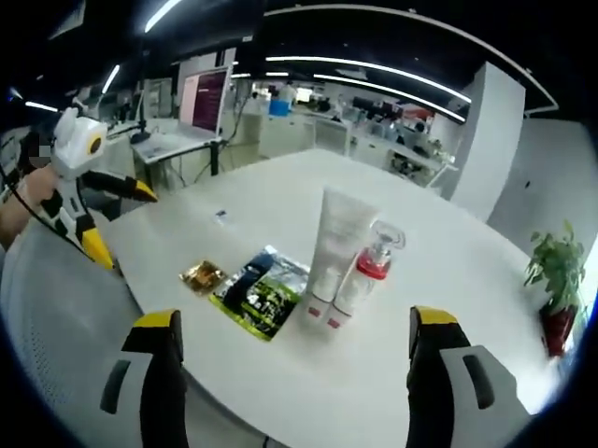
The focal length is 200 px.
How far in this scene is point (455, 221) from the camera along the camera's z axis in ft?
2.186

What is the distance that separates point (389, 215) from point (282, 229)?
35.8 centimetres

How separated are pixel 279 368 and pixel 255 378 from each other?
35mm

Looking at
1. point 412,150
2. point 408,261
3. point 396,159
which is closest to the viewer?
point 408,261

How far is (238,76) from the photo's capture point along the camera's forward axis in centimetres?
413.0

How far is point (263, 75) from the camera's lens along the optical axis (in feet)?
13.692

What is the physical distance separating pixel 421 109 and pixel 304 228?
5157 mm

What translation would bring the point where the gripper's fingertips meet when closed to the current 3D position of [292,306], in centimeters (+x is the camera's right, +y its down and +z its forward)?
(-1.6, 6.8, 15.5)

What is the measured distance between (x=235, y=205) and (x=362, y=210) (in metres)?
0.381

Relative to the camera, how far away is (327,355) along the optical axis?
22.6cm

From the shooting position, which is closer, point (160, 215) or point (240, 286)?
point (240, 286)

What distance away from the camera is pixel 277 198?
55.9 cm

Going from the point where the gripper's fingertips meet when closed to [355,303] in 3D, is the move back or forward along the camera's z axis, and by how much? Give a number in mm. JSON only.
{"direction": "forward", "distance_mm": 66}

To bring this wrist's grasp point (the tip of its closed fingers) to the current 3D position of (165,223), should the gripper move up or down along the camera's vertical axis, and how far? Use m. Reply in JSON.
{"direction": "up", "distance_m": 0.059}

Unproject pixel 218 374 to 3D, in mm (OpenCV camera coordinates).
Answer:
(-96, 186, 179)

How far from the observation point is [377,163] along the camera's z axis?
217.9cm

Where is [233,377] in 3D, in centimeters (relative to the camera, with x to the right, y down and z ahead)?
(-7.7, 18.8, 18.1)

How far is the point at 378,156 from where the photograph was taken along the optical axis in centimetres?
213.1

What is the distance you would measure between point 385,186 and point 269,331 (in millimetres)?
787

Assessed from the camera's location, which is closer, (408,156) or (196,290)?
(196,290)

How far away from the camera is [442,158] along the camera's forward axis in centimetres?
358.0

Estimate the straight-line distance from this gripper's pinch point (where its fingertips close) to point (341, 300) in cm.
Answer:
8.2

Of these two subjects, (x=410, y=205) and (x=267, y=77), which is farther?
(x=267, y=77)

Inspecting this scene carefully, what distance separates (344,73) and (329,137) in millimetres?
3697

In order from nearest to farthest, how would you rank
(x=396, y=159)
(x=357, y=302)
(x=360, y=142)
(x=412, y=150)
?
(x=357, y=302) → (x=360, y=142) → (x=412, y=150) → (x=396, y=159)

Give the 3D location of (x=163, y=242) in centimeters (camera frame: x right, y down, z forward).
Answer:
(-27.5, 3.6, 34.7)

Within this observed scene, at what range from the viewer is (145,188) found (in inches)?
9.60
